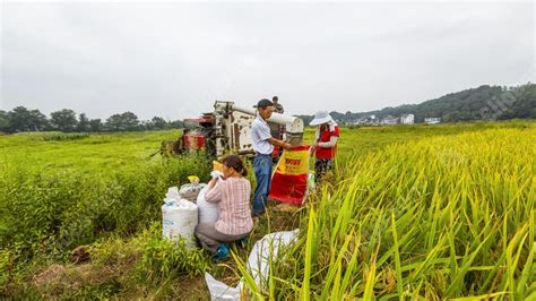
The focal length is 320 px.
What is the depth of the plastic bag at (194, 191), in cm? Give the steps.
Endpoints: (181, 186), (206, 185)
Real size ≈ 27.7 cm
Size in the image = √((206 - 181)² + (186 - 185)²) = 25 px
Depth = focal length · real size / size in the image = 320 · 27.7 / 25 = 354.6 cm
